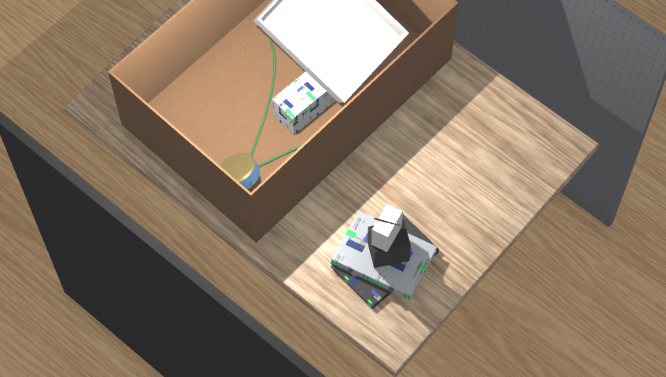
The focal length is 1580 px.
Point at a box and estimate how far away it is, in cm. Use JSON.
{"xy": [386, 229], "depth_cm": 302.0}
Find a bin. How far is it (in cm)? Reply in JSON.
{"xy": [333, 38], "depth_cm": 328.1}
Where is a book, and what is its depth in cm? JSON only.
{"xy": [386, 276], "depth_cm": 313.7}
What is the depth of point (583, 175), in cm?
395.4
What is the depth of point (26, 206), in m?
4.097
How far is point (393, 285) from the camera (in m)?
3.128
